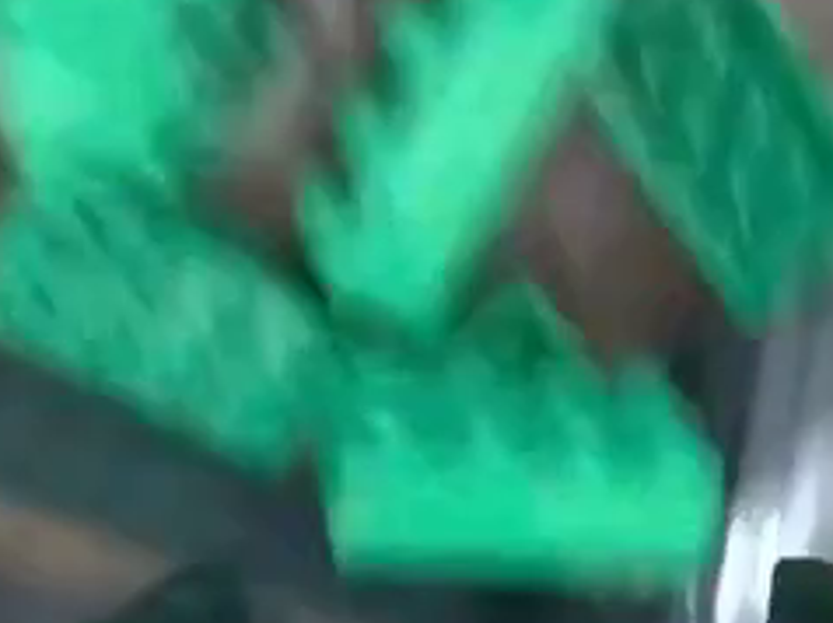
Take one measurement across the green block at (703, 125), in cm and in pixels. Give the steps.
Real span ≈ 3.3 cm
Edges: (634, 169), (806, 61)
Span in pixels = √((806 - 634)² + (169 - 61)²) = 203 px
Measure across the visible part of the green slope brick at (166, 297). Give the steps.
Real span ≈ 3.5 cm
Edges: (116, 398), (199, 232)
Span in pixels = √((199 - 116)² + (398 - 232)²) = 186 px
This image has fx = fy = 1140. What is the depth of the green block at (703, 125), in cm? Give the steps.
Depth = focal length × real span / span in pixels = 1140 × 3.3 / 203 = 18.5 cm
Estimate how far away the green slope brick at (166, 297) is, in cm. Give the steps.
Depth = focal length × real span / span in pixels = 1140 × 3.5 / 186 = 21.5 cm
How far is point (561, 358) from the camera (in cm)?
21.7
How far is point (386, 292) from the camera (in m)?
0.201
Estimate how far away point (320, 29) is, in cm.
19.4
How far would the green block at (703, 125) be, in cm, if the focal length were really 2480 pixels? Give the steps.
Depth = focal length × real span / span in pixels = 2480 × 3.3 / 203 = 40.3 cm
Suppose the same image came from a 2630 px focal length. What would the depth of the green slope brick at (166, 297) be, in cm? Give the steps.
Depth = focal length × real span / span in pixels = 2630 × 3.5 / 186 = 49.5 cm
